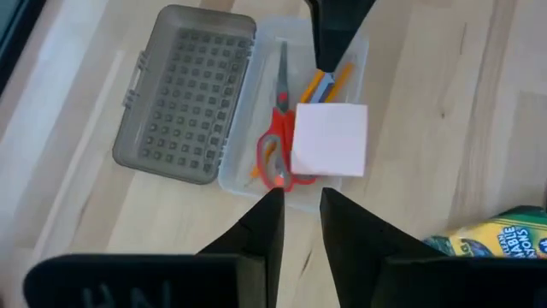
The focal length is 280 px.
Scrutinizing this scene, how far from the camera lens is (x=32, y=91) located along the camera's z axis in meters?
0.396

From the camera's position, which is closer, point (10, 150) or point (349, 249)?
point (349, 249)

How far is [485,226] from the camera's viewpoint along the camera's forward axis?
0.285 metres

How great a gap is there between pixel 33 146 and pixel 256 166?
1.031ft

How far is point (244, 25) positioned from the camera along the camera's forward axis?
0.361 metres

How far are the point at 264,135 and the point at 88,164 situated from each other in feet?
0.786

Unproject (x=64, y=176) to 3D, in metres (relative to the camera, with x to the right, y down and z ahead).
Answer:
(-0.282, 0.027, 0.366)

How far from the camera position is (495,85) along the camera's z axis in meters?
0.340

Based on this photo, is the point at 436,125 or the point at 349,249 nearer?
the point at 349,249

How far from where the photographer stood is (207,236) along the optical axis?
1.092 ft

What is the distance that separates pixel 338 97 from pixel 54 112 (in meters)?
0.393

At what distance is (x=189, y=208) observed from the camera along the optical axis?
341 millimetres

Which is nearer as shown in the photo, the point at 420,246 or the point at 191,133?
the point at 420,246

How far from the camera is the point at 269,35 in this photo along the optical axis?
34.6 cm

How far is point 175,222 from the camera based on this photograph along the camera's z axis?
13.37 inches

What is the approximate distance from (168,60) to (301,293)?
1.123 feet

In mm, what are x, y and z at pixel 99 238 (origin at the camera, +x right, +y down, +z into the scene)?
(-222, 103, 345)
